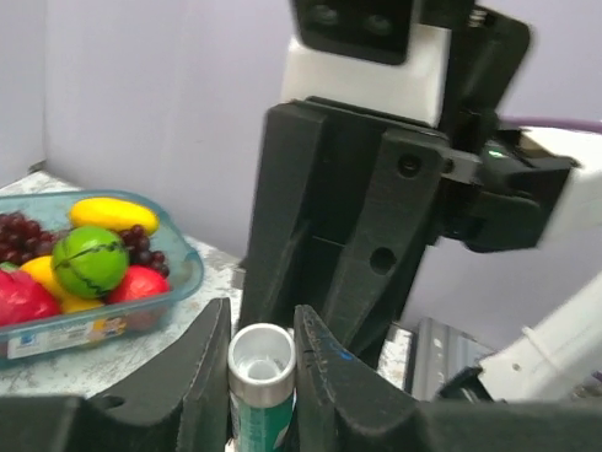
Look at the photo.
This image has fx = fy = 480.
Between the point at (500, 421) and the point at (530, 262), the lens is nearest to the point at (500, 421).
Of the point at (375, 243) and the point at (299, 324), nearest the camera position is the point at (299, 324).
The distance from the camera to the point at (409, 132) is 170 mm.
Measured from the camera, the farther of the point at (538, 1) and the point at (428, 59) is the point at (538, 1).
